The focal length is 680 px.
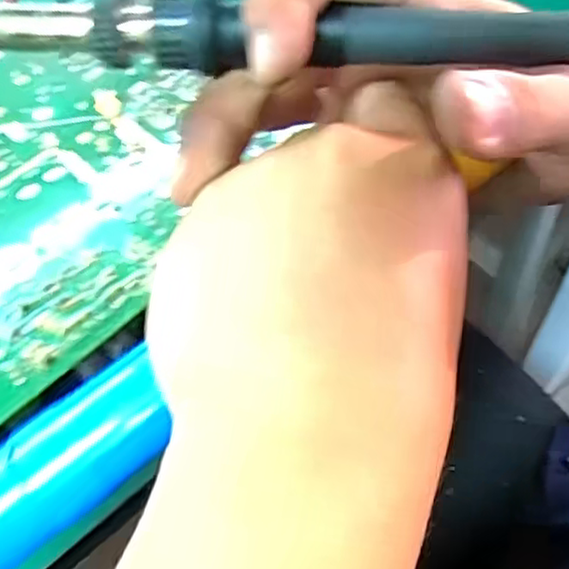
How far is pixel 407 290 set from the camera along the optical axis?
6.07 inches

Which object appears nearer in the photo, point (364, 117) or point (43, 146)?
point (364, 117)

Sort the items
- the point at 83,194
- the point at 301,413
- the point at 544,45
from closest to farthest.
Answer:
1. the point at 301,413
2. the point at 544,45
3. the point at 83,194

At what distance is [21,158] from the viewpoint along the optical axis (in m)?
0.334

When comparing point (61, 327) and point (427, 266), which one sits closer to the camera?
point (427, 266)

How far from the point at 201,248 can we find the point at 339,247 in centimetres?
3.5

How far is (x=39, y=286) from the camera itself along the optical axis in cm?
29.3

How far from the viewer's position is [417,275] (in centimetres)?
15.6

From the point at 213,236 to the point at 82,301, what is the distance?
137mm

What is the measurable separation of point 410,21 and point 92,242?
0.177m

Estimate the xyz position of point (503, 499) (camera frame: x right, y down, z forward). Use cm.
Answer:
(13.6, 13.4, 41.9)

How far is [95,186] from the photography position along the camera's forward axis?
1.032ft

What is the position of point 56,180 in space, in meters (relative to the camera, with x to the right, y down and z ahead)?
(-0.103, -0.048, 0.323)

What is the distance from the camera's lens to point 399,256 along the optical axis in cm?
15.5

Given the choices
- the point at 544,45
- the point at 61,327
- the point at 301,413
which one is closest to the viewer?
the point at 301,413

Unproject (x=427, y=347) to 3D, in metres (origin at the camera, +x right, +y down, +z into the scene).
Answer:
(0.033, 0.014, 0.154)

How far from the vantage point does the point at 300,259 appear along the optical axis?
0.153m

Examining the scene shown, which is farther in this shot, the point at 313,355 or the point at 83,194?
the point at 83,194

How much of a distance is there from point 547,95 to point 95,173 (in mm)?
219

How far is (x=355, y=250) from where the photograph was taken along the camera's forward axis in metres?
0.154

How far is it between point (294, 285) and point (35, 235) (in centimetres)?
19.1

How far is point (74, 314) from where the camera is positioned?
11.11 inches
